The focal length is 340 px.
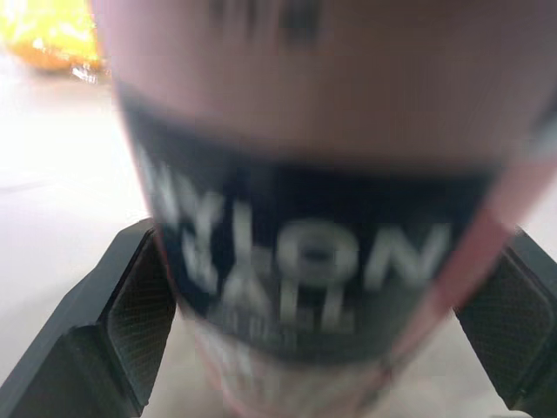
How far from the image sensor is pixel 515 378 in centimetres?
6.2

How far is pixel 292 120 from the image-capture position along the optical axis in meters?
0.030

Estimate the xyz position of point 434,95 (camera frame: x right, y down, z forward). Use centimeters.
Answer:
(1.8, -1.3, 3.9)

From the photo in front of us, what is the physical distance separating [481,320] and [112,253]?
7.7cm

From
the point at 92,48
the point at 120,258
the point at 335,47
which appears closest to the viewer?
the point at 335,47

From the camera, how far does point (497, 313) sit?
6.7 cm

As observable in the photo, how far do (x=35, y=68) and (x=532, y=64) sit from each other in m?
0.304

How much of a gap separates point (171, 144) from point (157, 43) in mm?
10

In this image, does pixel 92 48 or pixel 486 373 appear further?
pixel 92 48

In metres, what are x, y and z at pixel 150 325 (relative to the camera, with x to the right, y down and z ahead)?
(-0.026, 0.023, 0.067)

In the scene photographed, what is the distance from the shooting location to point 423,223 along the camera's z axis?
0.116ft

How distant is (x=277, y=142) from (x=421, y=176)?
1.4 cm

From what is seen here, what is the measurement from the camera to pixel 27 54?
0.231m

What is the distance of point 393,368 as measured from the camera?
64mm

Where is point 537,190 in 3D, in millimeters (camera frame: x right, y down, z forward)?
(31, -2, 41)

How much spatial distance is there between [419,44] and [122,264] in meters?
0.059

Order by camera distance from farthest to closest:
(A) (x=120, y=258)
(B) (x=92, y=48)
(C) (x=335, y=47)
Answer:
(B) (x=92, y=48), (A) (x=120, y=258), (C) (x=335, y=47)

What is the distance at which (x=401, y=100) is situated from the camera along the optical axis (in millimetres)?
38

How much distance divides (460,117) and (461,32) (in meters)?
0.010

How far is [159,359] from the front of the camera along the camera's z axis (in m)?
0.070

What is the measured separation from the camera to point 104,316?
0.181 ft

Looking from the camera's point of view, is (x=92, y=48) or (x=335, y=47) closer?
(x=335, y=47)

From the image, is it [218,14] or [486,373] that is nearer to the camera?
[218,14]
